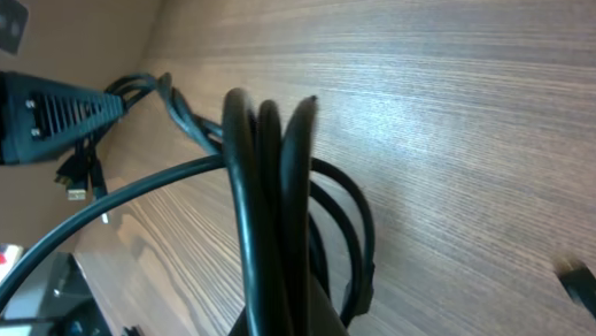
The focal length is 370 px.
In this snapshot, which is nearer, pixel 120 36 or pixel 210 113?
pixel 210 113

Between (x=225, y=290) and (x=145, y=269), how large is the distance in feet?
0.765

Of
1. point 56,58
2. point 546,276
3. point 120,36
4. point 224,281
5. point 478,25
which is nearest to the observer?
point 546,276

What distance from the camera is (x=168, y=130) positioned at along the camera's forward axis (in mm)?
697

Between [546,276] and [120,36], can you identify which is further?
[120,36]

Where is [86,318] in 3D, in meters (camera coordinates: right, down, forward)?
(-1.191, 0.844, 2.089)

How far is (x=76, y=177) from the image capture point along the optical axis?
29.6cm

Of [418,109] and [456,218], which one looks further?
[418,109]

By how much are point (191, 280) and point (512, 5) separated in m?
0.508

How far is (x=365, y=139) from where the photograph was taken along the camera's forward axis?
1.270 feet

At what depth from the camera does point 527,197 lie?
278mm

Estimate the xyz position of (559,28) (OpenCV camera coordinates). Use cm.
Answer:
(20.3, -10.8, 28.5)

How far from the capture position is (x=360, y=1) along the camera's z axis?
43.4 cm

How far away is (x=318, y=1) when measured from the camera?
0.484 metres

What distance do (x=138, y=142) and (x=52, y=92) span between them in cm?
53.7

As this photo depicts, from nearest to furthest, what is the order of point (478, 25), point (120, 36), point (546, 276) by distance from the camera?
point (546, 276) < point (478, 25) < point (120, 36)

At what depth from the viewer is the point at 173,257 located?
23.16 inches

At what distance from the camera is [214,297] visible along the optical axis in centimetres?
50.0

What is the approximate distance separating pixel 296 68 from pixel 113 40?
1.861 ft

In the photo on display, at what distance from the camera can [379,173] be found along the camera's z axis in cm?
36.7

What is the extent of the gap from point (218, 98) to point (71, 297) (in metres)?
2.369

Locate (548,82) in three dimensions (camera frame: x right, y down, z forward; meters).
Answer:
(0.191, -0.065, 0.283)

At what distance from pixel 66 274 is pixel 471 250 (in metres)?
2.637
